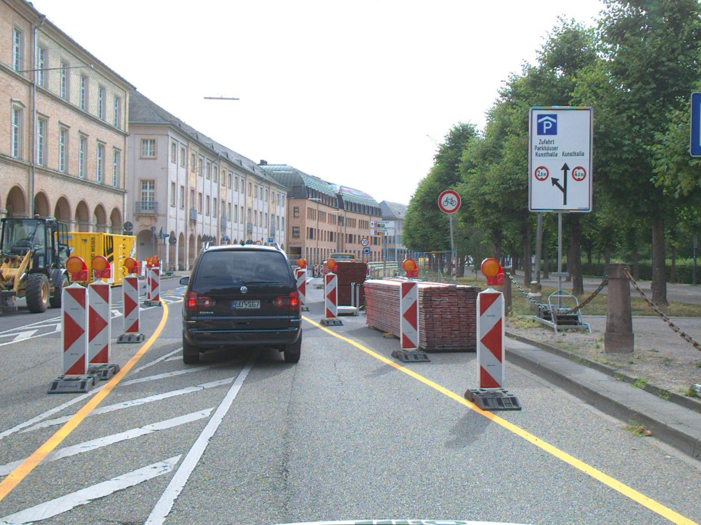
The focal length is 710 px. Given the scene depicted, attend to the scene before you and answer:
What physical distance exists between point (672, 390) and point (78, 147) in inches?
1719

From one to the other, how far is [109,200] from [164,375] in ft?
144

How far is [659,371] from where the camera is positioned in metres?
8.38

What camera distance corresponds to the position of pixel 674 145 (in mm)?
19375

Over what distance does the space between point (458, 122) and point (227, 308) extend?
4858 cm

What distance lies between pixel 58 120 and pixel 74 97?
4410mm

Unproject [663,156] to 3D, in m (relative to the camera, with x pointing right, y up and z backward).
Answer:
(8.74, 2.82, -19.44)

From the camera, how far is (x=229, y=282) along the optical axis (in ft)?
32.1

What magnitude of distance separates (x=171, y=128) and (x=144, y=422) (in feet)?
206

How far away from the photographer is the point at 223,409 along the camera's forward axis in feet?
24.0

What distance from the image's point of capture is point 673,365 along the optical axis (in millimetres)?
8712

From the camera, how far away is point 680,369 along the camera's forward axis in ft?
27.7

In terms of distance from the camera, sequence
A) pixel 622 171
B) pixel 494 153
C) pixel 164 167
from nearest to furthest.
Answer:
1. pixel 622 171
2. pixel 494 153
3. pixel 164 167

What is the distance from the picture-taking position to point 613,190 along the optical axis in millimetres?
21049

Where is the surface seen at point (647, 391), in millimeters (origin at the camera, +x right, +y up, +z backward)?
(3187, -1325, -7502)

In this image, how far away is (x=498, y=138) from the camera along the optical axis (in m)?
34.0

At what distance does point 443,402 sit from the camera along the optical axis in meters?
7.69

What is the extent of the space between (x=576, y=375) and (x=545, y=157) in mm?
6644

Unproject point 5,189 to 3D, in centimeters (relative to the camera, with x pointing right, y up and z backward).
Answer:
(-1690, 342, -3526)

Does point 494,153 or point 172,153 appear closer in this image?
point 494,153

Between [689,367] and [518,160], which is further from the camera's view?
[518,160]

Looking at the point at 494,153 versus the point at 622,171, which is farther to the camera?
the point at 494,153

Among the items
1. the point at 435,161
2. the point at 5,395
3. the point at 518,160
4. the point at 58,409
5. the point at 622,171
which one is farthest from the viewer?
the point at 435,161
